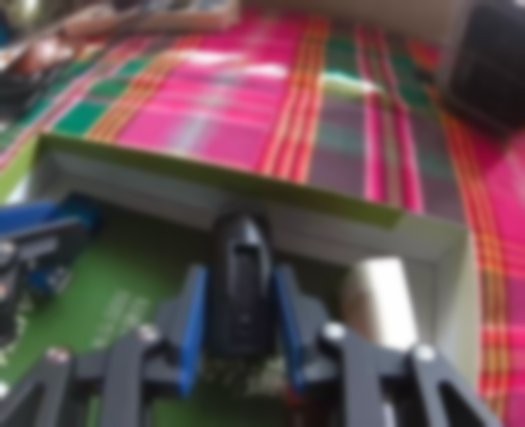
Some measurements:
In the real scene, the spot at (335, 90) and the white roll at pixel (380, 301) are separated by 19.4 centimetres, point to point.
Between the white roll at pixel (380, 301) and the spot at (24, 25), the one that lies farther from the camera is the spot at (24, 25).
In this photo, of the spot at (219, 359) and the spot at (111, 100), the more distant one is the spot at (111, 100).
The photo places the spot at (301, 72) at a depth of 25.3 centimetres.
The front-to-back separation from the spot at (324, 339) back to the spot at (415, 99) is 16.8 centimetres.
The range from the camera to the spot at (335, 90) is 23.6 centimetres.
